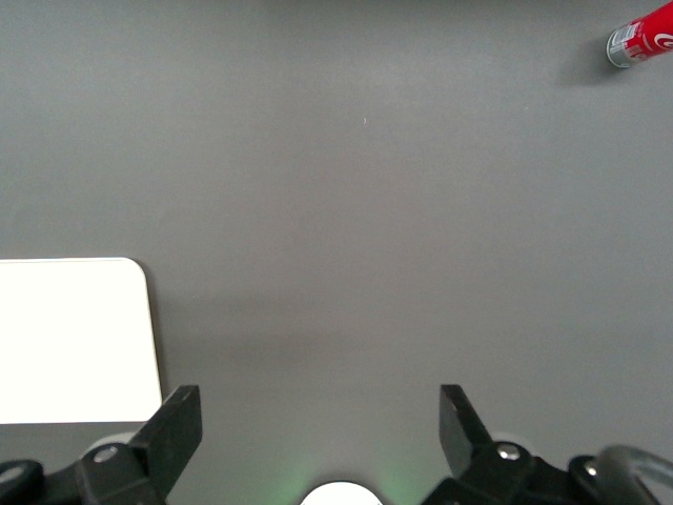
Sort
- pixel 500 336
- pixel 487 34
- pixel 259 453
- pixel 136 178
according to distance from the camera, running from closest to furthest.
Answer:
pixel 487 34, pixel 136 178, pixel 500 336, pixel 259 453

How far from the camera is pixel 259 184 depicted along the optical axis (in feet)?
1.843

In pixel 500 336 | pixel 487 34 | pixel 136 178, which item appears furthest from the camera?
pixel 500 336

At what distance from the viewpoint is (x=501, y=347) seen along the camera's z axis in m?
0.611

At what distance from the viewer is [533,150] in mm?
551

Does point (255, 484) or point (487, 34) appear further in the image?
point (255, 484)

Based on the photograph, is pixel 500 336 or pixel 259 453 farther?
pixel 259 453

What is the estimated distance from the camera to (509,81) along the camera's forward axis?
53.3cm

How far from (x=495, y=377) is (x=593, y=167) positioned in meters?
0.335

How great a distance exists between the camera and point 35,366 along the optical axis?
2.025ft

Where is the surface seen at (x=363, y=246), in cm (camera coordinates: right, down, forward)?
(3.1, -0.9, 57.9)

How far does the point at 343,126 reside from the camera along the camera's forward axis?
1.790ft

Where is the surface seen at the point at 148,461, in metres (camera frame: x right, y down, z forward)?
(-0.050, 0.055, 0.105)

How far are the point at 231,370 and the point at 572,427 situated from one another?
1.789 feet

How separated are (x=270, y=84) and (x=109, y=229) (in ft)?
1.007

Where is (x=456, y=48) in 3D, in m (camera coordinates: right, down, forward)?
(0.151, -0.266, 0.525)

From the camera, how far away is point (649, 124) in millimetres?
543

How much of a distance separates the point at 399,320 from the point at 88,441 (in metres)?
0.534

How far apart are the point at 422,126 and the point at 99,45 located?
0.438m

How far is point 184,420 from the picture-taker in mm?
126

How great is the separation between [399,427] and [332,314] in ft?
0.712

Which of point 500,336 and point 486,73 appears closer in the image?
point 486,73

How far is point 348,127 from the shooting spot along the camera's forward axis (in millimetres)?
546
